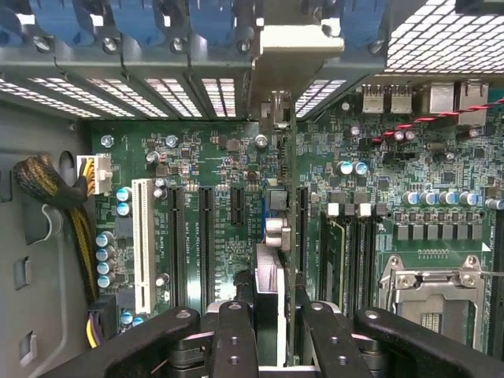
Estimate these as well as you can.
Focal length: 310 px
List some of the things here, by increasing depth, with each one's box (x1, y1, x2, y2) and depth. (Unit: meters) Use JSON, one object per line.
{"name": "black cable bundle", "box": [13, 155, 98, 305], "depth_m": 0.135}
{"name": "white power connector", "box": [76, 154, 113, 195], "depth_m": 0.188}
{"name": "white pci slot", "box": [132, 179, 155, 314], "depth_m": 0.192}
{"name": "silver capacitor", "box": [153, 187, 168, 199], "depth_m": 0.193}
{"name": "silver capacitor", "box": [146, 151, 161, 164], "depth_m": 0.194}
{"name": "silver capacitor", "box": [155, 272, 170, 287], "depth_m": 0.199}
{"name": "black expansion slot", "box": [296, 187, 309, 273], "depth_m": 0.200}
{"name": "black expansion slot", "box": [230, 186, 245, 226], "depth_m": 0.201}
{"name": "black expansion slot", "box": [198, 187, 216, 313], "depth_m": 0.202}
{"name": "silver capacitor", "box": [402, 191, 419, 206], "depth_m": 0.203}
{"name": "silver capacitor", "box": [420, 191, 435, 206], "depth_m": 0.204}
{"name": "silver capacitor", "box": [460, 191, 478, 206], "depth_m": 0.205}
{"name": "black expansion slot", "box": [167, 187, 187, 306], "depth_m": 0.207}
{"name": "silver capacitor", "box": [485, 198, 504, 210], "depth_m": 0.208}
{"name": "black expansion slot", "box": [361, 217, 376, 307], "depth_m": 0.210}
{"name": "green motherboard", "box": [89, 94, 503, 350], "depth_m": 0.212}

